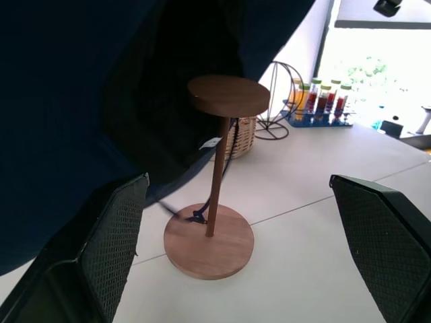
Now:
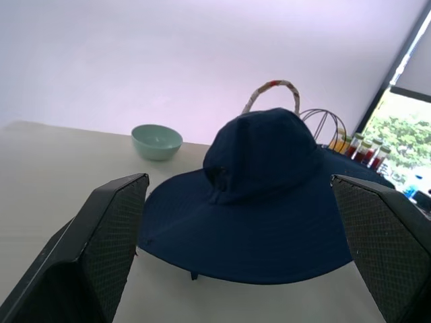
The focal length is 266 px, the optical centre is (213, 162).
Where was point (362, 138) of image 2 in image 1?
[320, 81]
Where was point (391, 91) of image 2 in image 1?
[335, 26]
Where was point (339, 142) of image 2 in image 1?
[297, 93]
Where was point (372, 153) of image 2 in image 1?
[334, 94]
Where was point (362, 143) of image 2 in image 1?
[321, 87]
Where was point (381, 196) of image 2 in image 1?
on the gripper
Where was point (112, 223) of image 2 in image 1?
on the gripper
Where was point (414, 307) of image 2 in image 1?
on the gripper
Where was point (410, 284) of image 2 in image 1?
on the gripper
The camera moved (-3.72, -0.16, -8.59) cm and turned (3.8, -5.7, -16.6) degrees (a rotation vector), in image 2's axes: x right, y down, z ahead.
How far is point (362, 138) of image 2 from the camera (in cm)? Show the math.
Same point in image 1: (320, 81)
Lens distortion: small
Without the rotation = (320, 81) rotated by (-3.8, 5.7, 16.6) degrees = (367, 135)
Shift in x = 367 - 362 = 5 px, too small to triangulate
Estimated depth ≈ 84.1 cm
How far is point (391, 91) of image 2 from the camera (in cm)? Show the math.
Same point in image 1: (335, 26)
Lens distortion: small
Without the rotation = (335, 26) rotated by (-3.8, 5.7, 16.6) degrees = (398, 85)
Shift in x = 398 - 391 = 7 px, too small to triangulate
Estimated depth ≈ 101.8 cm
